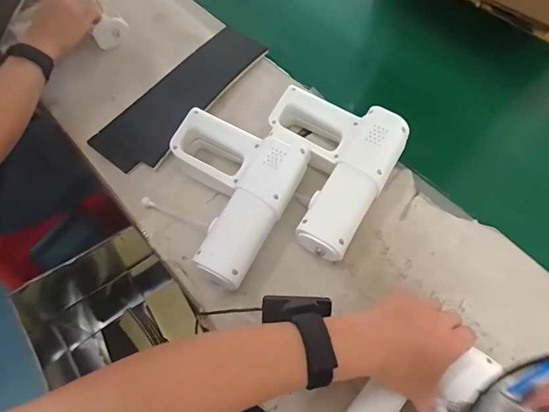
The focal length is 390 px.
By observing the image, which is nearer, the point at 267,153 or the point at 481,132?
the point at 267,153

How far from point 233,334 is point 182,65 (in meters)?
0.50

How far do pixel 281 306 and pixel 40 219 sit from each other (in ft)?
2.25

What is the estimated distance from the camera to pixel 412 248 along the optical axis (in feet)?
1.65

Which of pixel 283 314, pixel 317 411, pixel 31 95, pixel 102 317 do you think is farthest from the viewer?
pixel 102 317

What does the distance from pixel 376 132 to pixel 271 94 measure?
24.7 centimetres

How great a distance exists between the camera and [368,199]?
497 mm

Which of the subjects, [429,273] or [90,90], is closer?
[429,273]

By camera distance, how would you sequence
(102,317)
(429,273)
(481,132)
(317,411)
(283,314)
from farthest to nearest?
(102,317), (481,132), (429,273), (317,411), (283,314)

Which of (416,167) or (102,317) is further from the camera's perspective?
(102,317)

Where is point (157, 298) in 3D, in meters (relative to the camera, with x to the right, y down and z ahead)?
(-0.335, 0.265, 1.105)

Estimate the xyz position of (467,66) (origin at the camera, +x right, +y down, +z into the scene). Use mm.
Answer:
(374, -270, 769)

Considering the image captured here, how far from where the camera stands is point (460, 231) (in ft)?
1.66

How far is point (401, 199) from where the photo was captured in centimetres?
53.1

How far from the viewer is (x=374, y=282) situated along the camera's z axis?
488 mm

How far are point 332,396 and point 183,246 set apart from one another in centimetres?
25.9

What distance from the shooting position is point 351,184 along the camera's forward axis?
0.50 metres

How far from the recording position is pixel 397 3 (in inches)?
32.05

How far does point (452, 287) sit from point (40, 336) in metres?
1.00

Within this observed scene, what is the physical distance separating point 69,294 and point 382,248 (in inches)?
33.15

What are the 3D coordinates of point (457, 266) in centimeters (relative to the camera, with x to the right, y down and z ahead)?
(22.5, 7.5, 48.9)

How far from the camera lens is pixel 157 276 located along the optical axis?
1213 mm

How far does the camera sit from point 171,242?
0.53 metres
